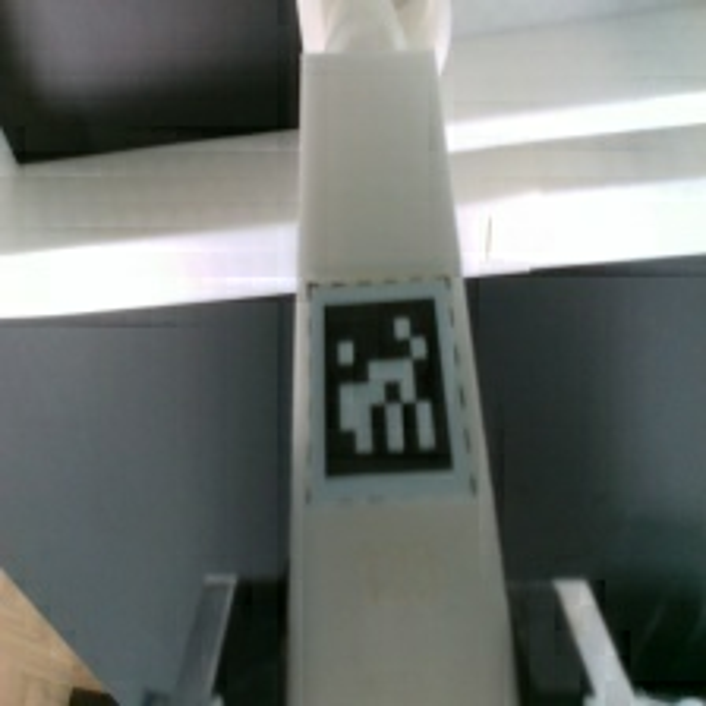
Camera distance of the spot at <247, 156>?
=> Approx. 7.4 inches.
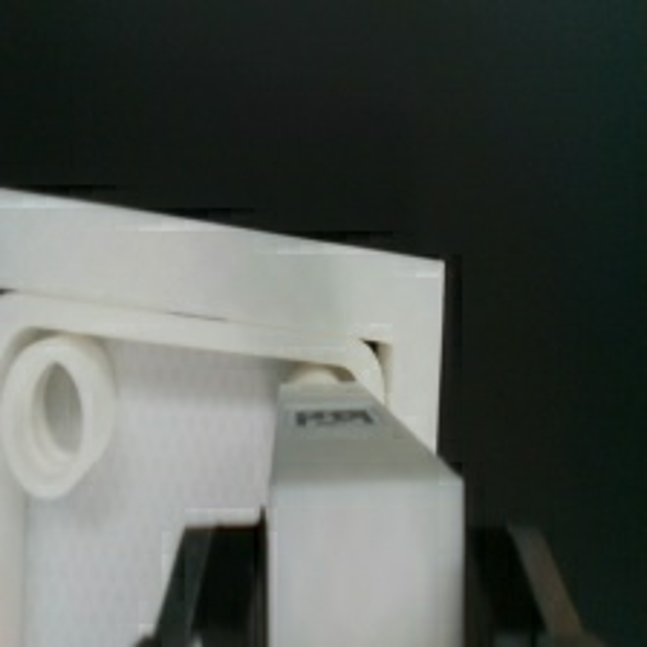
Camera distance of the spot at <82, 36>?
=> Approx. 7.6 inches.
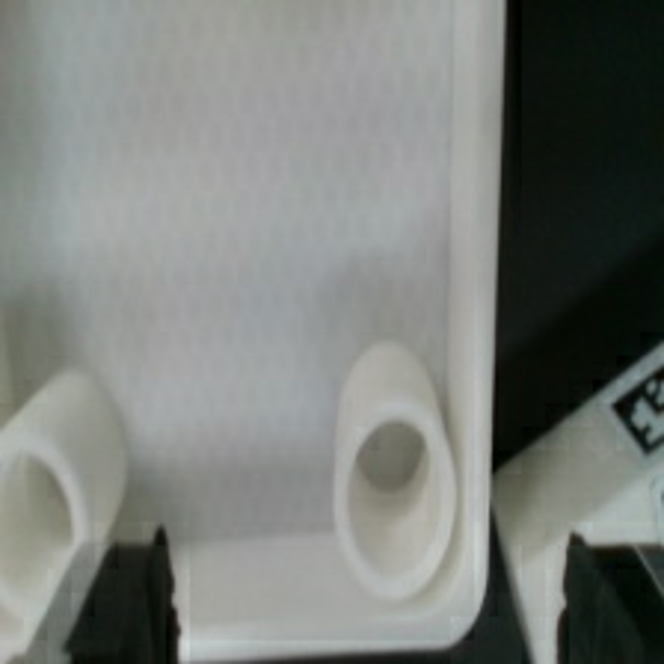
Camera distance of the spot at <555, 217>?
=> Approx. 5.8 inches.
